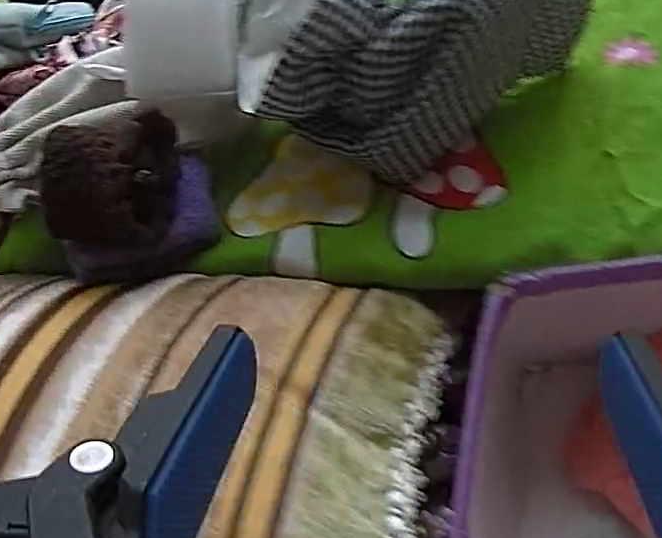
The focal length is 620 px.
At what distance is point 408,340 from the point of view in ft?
0.70

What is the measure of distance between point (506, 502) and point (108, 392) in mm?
181

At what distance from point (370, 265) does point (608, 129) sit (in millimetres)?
106

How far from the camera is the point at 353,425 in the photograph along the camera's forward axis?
182mm

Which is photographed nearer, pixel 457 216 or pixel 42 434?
pixel 42 434

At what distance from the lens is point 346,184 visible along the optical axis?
0.24 meters

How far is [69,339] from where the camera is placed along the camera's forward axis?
191 mm

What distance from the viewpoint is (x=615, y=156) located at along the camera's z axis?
0.693 feet

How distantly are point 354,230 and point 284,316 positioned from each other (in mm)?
48

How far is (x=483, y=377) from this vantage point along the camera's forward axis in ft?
0.62

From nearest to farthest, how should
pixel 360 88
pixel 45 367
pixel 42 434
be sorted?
pixel 42 434 < pixel 45 367 < pixel 360 88

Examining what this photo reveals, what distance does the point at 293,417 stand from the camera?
0.572ft

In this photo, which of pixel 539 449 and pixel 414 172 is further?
pixel 539 449

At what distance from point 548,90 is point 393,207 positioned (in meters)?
0.08

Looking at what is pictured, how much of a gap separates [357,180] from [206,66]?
0.08 meters

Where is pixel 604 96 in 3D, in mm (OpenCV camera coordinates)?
(110, -68, 224)

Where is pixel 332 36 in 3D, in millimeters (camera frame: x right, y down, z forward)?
(-1, -77, 195)

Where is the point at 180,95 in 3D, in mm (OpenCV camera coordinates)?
(-63, -69, 241)

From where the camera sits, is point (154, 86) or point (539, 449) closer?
point (154, 86)

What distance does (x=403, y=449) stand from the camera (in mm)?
186

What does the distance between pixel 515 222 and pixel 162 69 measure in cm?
15.2

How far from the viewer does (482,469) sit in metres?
0.19

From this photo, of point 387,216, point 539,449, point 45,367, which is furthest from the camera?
point 539,449
